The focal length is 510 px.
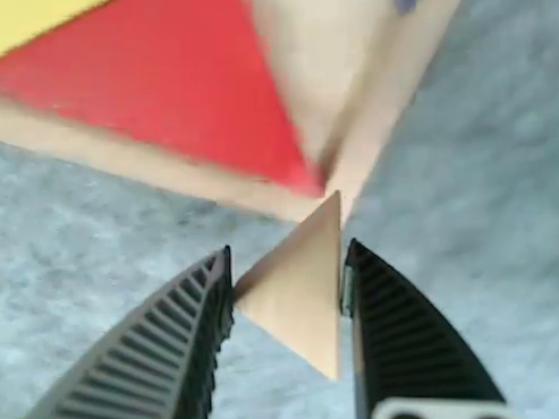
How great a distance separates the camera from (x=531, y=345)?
8.56 inches

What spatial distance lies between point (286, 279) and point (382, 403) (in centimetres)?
4.1

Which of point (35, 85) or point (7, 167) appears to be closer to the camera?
point (35, 85)

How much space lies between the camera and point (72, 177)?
0.487 ft

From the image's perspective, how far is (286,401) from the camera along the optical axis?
22.0 centimetres

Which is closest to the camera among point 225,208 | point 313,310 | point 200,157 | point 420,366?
point 420,366

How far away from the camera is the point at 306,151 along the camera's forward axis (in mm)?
137

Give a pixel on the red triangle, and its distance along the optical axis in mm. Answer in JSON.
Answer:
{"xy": [177, 75], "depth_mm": 121}

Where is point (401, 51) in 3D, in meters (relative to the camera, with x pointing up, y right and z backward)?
(0.039, 0.030, -0.127)

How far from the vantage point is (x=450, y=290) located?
0.185 meters

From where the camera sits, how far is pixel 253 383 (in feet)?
0.688

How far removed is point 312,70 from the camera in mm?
123

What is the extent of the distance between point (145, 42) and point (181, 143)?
0.027 meters

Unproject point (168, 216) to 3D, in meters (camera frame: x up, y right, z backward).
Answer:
(-0.002, -0.035, -0.160)

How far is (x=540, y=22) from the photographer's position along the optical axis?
0.435ft

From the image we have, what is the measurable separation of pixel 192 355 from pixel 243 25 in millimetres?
72

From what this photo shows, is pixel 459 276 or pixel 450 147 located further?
pixel 459 276

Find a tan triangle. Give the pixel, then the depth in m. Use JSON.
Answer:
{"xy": [295, 289], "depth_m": 0.114}

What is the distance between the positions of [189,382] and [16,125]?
0.086 meters
